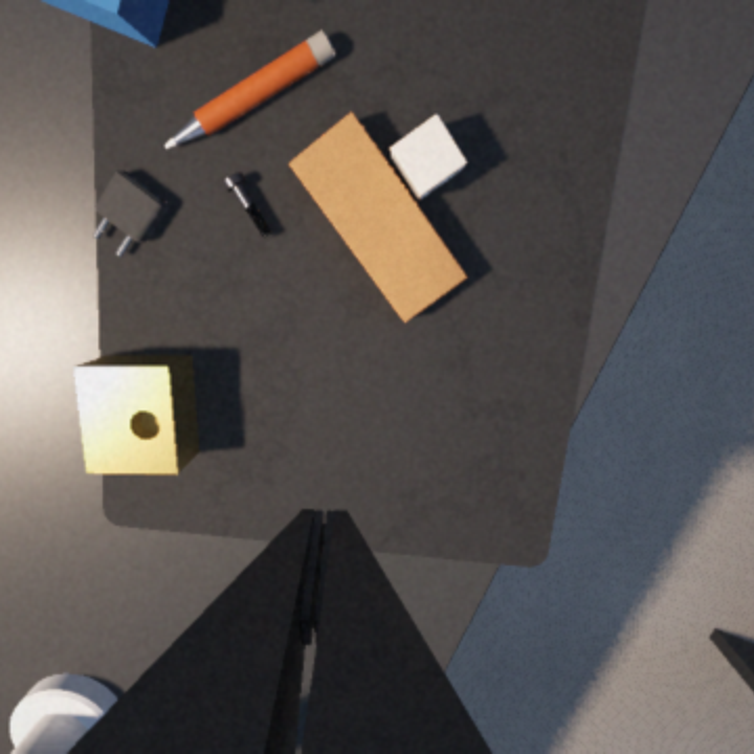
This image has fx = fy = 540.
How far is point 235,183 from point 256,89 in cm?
5.9

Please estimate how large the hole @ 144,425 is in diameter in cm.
2.1

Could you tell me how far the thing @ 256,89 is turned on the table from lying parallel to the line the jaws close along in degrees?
30

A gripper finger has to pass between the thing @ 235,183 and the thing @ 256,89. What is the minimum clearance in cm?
2.9

